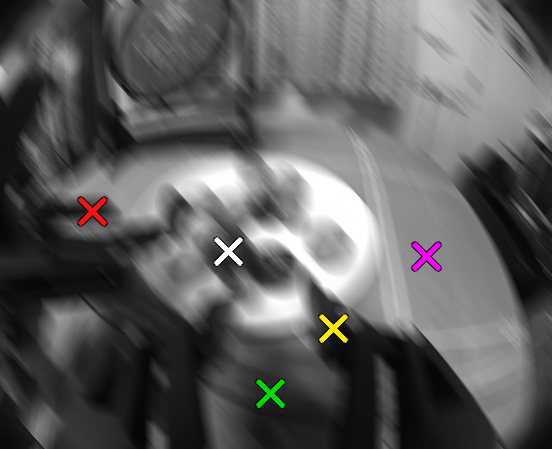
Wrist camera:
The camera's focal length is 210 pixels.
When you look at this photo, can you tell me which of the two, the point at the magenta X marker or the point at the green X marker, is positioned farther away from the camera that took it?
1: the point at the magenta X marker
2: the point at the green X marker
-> 1: the point at the magenta X marker
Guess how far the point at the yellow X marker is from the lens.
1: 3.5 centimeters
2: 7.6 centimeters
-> 2: 7.6 centimeters
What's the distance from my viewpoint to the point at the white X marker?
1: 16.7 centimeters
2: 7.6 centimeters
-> 1: 16.7 centimeters
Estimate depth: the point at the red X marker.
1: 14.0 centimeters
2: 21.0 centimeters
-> 1: 14.0 centimeters
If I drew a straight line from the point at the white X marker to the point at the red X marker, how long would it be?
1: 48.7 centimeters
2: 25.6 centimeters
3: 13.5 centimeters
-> 3: 13.5 centimeters
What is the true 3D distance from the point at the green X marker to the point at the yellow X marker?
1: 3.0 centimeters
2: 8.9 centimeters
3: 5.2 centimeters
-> 2: 8.9 centimeters
